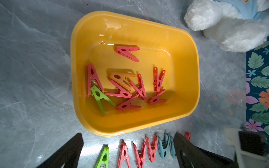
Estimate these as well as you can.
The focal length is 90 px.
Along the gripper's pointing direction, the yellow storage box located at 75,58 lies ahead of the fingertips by 5.7 centimetres.
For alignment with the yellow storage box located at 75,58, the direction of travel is left.
